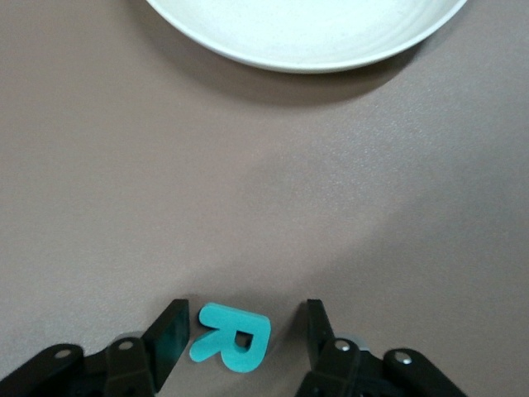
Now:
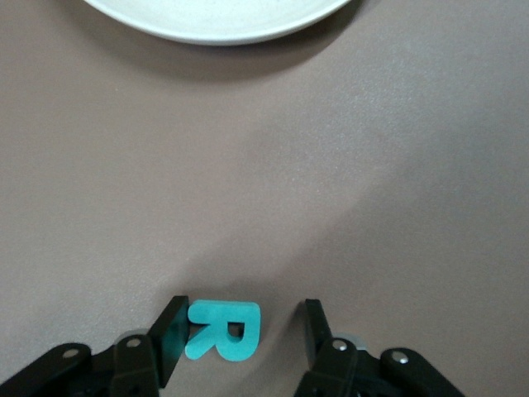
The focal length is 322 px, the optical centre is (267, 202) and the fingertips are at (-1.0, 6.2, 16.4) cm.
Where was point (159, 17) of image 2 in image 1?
[228, 40]
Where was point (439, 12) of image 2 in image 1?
[497, 60]
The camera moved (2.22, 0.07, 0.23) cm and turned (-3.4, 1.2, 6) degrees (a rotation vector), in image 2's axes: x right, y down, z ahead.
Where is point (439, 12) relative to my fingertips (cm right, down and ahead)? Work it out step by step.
Same point in image 1: (497, 60)
Lens distortion: small
Corrected for the turn = (497, 60) rotated by (3.4, -1.2, -6) degrees = (477, 15)
Parallax in x = 477 - 439 = 38 px
Pixels from centre = 477 - 267 = 210 px
Depth = (focal length × move right - pixels from centre × move ahead) / parallax = (322 × 2.22 - 210 × 0.23) / 38 = (714.84 - 48.3) / 38 = 666.54 / 38 = 17.5 cm
Right of the camera ≈ 9.4 cm
Down from the camera ≈ -10.4 cm
From the fingertips = (right, down, depth) - fingertips = (9.4, -10.4, 17.5) - (-1.0, 6.2, 16.4) = (10.4, -16.6, 1.1) cm
Between the fingers? no
